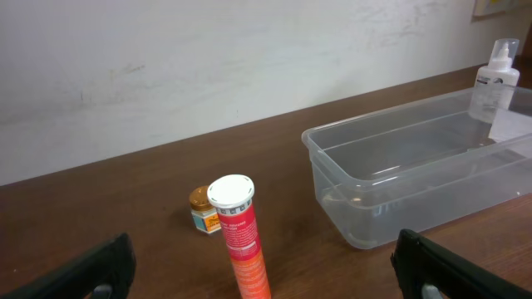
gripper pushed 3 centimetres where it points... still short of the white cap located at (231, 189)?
Yes.

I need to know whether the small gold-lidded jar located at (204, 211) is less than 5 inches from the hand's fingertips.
No.

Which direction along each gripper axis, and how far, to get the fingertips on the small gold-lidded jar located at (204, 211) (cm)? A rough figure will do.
Move the gripper 8 centimetres to the left, 14 centimetres down and 19 centimetres forward.

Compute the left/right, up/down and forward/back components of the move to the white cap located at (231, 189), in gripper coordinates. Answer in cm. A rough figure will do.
In the end effector's own frame, reaching the white cap located at (231, 189) takes a move of 2 centimetres to the left, 3 centimetres down and 8 centimetres forward.

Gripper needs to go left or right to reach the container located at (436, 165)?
It's right for the container located at (436, 165).

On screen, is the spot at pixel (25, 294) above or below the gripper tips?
In the image, the spot at pixel (25, 294) is below the gripper tips.

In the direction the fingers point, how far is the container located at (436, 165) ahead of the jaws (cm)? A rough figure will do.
About 14 centimetres, forward only.

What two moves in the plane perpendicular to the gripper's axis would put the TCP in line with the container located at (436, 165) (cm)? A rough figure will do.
The sideways and vertical offset from the gripper's axis to the container located at (436, 165) is 16 centimetres to the right and 5 centimetres down.

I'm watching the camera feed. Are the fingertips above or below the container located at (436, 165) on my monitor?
In the photo, the fingertips are below the container located at (436, 165).

